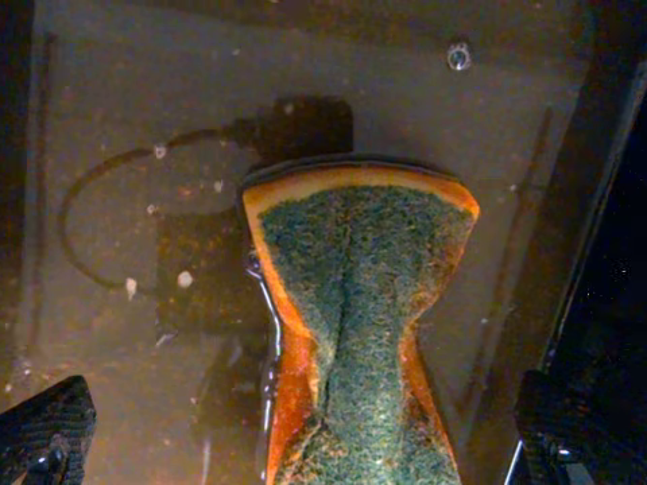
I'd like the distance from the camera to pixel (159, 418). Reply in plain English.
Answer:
Roughly 5.2 in.
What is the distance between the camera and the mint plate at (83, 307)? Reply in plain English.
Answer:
I can't answer that: there isn't a mint plate in the photo.
